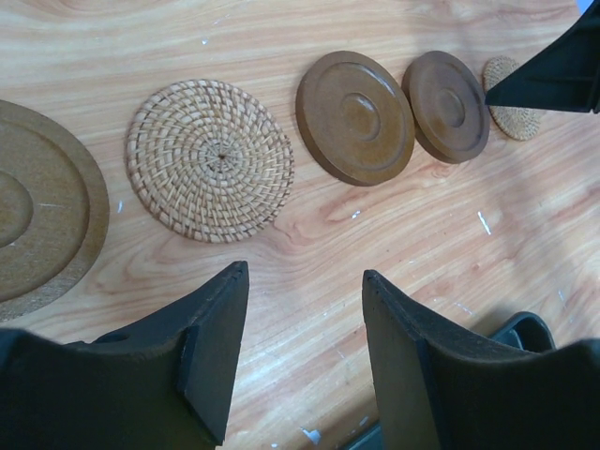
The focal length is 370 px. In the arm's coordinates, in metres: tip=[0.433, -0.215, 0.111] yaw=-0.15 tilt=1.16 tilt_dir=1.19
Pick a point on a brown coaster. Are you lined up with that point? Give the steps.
Brown coaster: pixel (352, 110)
Spot straight below the gripper: (235, 287)
Gap right in the picture ≈ 0.083 m
Gap up in the picture ≈ 0.143 m
Picture right, in the arm's axes = (cos(yaw), sin(yaw)) = (cos(-0.15), sin(-0.15)) = (0.989, -0.149)
Picture up, in the arm's axes = (-sin(yaw), cos(yaw)) = (0.149, 0.989)
Move = gap right · picture right + gap up · picture up = 0.083 · (0.989, -0.149) + 0.143 · (0.149, 0.989) = (0.103, 0.129) m
Target = tip + move = (0.433, -0.215) + (0.103, 0.129) = (0.536, -0.086) m
Distance to move = √(0.103² + 0.129²) = 0.165 m
Lined up (within 0.02 m)? 0.165 ≥ 0.02, so no
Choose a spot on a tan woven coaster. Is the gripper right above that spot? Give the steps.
Tan woven coaster: pixel (209, 157)
Spot straight below the gripper: (235, 287)
Gap right in the picture ≈ -0.025 m
Gap up in the picture ≈ 0.080 m
Picture right, in the arm's axes = (cos(yaw), sin(yaw)) = (cos(-0.15), sin(-0.15)) = (0.989, -0.149)
Picture up, in the arm's axes = (-sin(yaw), cos(yaw)) = (0.149, 0.989)
Move = gap right · picture right + gap up · picture up = -0.025 · (0.989, -0.149) + 0.080 · (0.149, 0.989) = (-0.013, 0.083) m
Target = tip + move = (0.433, -0.215) + (-0.013, 0.083) = (0.420, -0.132) m
Distance to move = √((-0.013)² + 0.083²) = 0.084 m
Lined up (within 0.02 m)? 0.084 ≥ 0.02, so no
